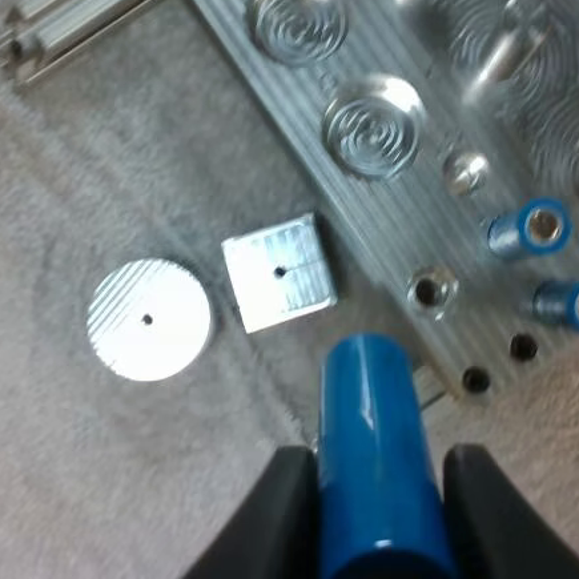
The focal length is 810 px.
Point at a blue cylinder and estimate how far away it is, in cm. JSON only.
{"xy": [382, 506], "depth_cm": 9.3}
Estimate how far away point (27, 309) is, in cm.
36.6
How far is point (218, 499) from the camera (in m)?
0.365
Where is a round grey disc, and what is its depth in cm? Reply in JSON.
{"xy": [148, 312], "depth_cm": 33.9}
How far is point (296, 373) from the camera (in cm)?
36.7
